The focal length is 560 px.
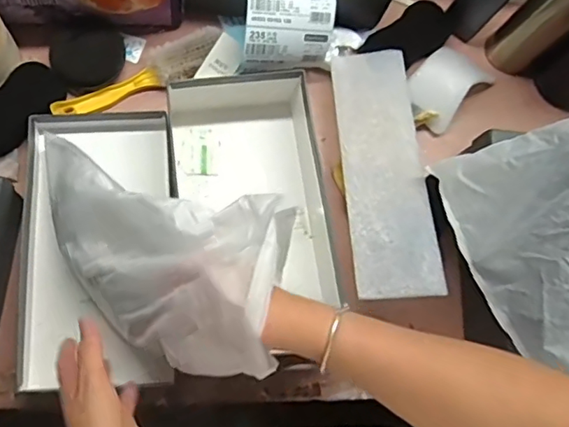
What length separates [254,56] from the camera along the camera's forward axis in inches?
25.36

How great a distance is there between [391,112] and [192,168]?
0.788 ft

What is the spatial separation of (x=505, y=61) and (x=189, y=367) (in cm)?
55.1

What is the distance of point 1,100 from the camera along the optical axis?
61.6cm

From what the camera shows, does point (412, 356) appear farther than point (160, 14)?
No

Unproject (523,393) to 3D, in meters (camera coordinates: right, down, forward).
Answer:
(0.142, 0.107, 0.385)

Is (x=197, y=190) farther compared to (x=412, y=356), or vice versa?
(x=197, y=190)

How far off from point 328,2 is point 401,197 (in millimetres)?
233

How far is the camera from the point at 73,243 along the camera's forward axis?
54.9cm

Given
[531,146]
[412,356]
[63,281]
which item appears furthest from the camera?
[63,281]

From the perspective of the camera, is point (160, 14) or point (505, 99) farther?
point (505, 99)

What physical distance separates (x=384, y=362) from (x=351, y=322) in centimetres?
3.6

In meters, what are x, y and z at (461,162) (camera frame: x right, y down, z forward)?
(0.177, -0.056, 0.610)

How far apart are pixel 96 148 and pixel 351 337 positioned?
14.63 inches

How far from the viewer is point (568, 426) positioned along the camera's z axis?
1.214 ft

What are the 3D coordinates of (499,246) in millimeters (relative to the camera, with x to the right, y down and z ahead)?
(200, 28, 580)

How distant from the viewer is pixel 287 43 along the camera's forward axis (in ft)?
2.105

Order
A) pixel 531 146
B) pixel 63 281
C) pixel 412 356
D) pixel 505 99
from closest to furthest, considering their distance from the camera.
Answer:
pixel 412 356
pixel 531 146
pixel 63 281
pixel 505 99

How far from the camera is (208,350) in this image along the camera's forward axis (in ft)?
1.560

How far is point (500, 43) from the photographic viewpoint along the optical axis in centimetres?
73.9

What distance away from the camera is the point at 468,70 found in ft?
2.376

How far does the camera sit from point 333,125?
69.0 centimetres

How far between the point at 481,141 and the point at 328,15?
21.5cm
